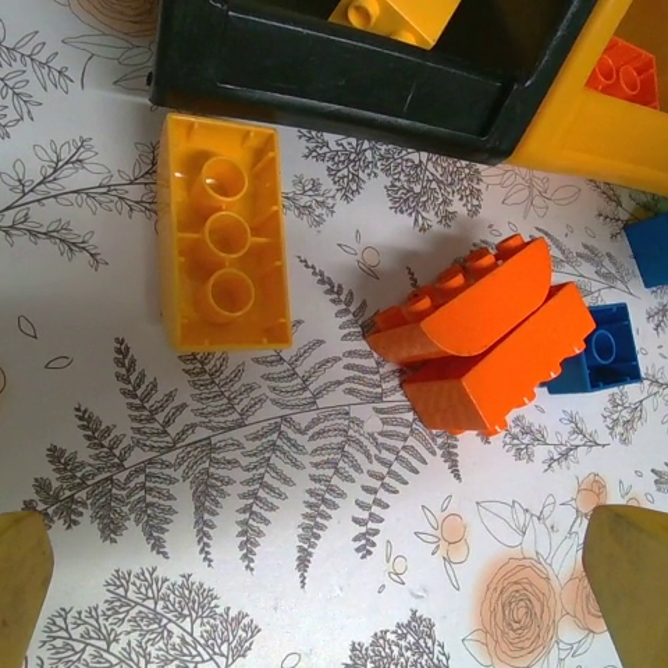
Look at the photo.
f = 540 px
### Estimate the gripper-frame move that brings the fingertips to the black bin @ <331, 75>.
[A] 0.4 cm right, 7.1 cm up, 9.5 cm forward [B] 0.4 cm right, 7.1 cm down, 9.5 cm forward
A

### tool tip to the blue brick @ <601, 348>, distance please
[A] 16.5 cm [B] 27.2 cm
A

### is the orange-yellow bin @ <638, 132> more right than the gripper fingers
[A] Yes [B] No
A

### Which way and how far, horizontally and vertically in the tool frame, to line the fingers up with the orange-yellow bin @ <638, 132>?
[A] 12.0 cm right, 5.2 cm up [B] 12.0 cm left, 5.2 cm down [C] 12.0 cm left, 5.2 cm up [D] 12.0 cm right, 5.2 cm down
A

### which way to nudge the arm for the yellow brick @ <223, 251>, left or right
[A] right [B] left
B

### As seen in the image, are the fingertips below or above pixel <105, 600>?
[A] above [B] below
A

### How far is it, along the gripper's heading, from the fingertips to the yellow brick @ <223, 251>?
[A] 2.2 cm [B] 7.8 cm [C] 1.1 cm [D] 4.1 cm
B

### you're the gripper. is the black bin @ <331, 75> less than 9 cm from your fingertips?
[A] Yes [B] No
B

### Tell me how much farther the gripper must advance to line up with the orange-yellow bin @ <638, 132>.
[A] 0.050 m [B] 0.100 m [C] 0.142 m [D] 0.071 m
C

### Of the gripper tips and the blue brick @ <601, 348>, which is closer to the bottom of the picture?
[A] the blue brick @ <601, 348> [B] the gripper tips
B

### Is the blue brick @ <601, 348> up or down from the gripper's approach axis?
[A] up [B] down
B

